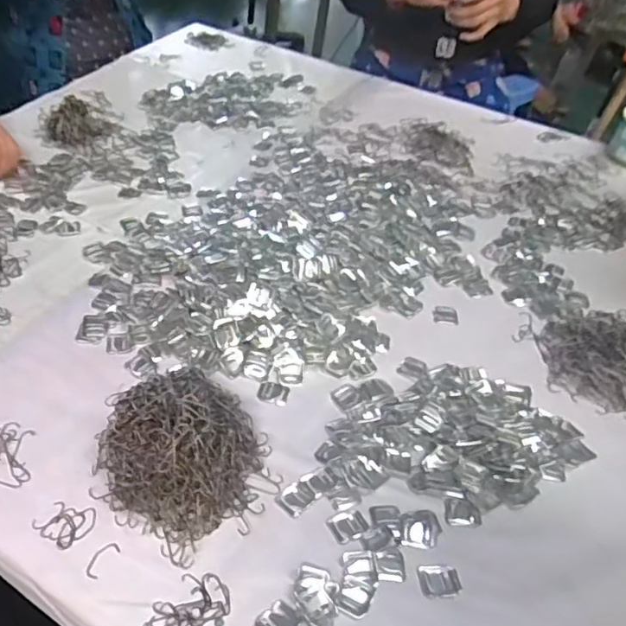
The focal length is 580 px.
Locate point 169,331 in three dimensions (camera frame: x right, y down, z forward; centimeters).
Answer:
(-18.2, 2.6, 71.8)

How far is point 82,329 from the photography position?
28.03 inches

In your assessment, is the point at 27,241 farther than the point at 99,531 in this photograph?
Yes

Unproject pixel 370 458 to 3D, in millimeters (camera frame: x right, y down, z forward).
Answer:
(59, 158, 618)

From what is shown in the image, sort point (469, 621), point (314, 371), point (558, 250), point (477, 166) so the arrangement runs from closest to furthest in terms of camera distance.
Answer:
point (469, 621), point (314, 371), point (558, 250), point (477, 166)

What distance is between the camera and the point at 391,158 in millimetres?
1135

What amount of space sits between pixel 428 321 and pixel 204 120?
2.007ft

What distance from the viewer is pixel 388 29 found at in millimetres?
1487

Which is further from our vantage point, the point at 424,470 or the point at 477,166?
the point at 477,166

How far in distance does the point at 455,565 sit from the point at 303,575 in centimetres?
14.8

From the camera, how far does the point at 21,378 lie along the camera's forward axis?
64.1 cm

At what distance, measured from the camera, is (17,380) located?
0.637 meters

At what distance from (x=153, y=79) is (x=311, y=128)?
1.146ft

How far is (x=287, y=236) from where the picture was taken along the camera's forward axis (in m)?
0.832

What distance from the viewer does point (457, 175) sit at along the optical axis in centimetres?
111.0

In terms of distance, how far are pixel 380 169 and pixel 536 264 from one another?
0.302 metres

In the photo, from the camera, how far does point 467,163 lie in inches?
45.27

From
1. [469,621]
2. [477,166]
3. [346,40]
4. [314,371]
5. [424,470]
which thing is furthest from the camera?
[346,40]

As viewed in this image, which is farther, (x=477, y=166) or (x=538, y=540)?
(x=477, y=166)

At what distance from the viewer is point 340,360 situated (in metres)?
0.734

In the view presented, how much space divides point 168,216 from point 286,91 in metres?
0.482

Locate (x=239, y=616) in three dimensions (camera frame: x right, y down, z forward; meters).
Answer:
(-0.063, 0.267, 0.464)

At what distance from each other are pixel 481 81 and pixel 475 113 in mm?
306
